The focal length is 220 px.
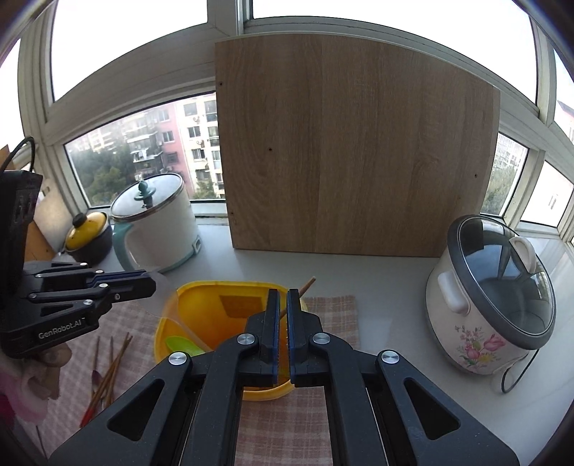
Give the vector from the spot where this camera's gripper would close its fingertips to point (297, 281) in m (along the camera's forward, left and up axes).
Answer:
(0.269, -0.026, -0.043)

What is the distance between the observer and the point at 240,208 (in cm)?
41.1

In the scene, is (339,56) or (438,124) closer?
(339,56)

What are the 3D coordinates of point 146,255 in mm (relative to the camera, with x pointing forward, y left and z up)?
(360, 258, -31)

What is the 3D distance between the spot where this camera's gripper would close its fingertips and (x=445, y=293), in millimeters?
230

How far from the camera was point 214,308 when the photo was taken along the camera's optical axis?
0.251 metres

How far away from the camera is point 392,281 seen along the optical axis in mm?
385

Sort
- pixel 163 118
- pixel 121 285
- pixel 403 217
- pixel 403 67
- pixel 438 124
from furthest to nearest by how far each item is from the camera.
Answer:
1. pixel 163 118
2. pixel 403 217
3. pixel 438 124
4. pixel 403 67
5. pixel 121 285

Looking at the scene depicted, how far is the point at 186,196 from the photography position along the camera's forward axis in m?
0.405

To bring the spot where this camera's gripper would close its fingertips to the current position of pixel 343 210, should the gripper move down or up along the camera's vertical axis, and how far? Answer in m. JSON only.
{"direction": "up", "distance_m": 0.088}

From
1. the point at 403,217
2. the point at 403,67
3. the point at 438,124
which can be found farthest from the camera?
the point at 403,217

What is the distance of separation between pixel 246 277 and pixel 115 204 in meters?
0.317

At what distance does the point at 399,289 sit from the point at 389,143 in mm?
265

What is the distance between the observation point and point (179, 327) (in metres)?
0.209

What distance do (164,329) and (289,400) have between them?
0.189 meters

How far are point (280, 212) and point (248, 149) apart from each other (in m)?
0.130

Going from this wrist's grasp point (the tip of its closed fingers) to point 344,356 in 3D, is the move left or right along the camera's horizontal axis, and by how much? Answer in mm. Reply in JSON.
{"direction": "right", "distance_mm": 20}

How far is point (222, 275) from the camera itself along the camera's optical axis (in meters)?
0.412

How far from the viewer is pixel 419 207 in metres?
0.365

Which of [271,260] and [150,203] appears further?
[271,260]

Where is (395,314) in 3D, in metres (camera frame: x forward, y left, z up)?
(0.331, -0.194, -0.131)

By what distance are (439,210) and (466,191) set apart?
78mm

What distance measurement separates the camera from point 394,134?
30.2 centimetres

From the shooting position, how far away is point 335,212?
395 mm

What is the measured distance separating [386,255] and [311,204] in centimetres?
19.9

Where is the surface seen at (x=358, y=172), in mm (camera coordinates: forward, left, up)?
(348, -128, 111)

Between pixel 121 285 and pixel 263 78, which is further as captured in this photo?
pixel 263 78
